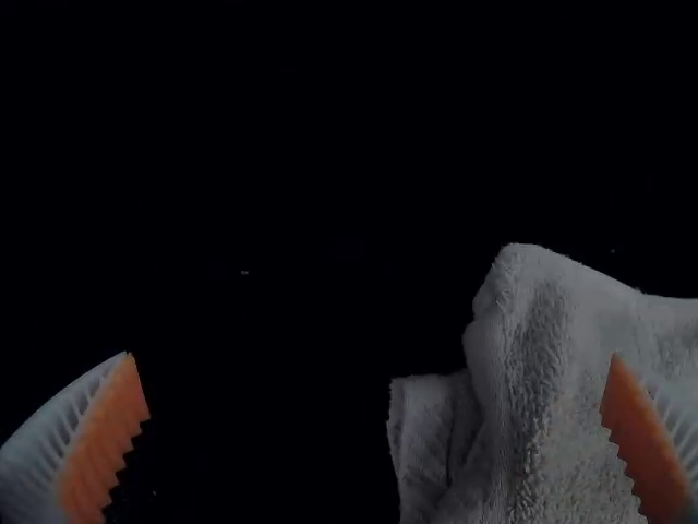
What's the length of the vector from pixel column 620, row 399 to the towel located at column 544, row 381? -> 5.0 centimetres
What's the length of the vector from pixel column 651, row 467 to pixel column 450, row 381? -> 7.7 centimetres
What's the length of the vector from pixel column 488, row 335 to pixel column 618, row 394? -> 5.6 centimetres
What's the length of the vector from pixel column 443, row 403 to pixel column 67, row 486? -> 10.5 centimetres
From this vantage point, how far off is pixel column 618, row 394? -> 11.0 centimetres
